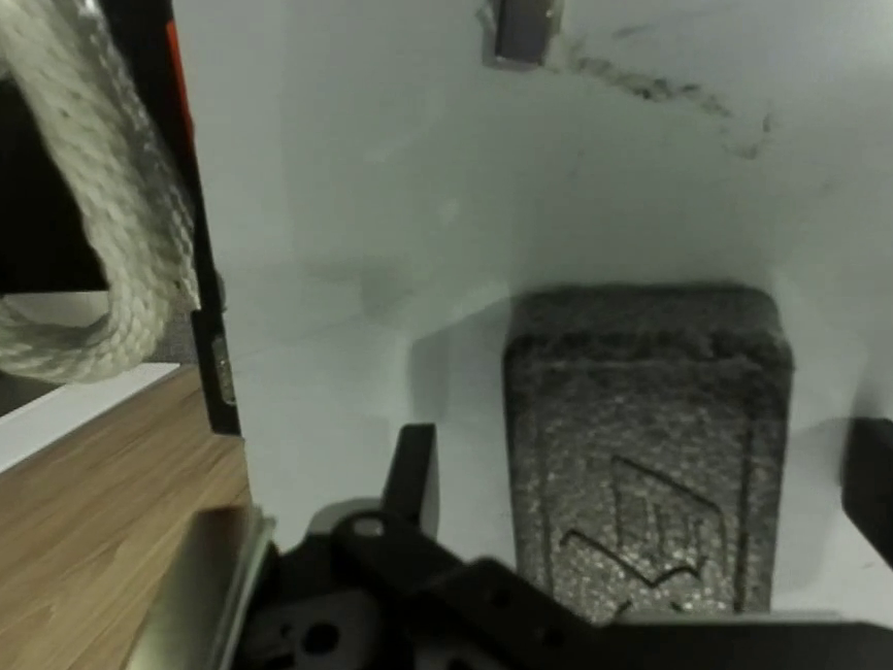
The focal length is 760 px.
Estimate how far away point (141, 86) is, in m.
0.188
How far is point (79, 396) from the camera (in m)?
1.113
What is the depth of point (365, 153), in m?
0.155
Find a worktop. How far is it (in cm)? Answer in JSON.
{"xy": [345, 197], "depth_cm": 15.9}
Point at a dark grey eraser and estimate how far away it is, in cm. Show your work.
Location: (655, 433)
Endpoints: (509, 457), (785, 446)
Span in the image = sqrt((785 - 509)**2 + (457 - 446)**2) = 276 px
Real span ~ 5.0 cm
Depth = focal length * real span / span in the image = 760 * 5.0 / 276 = 13.8 cm
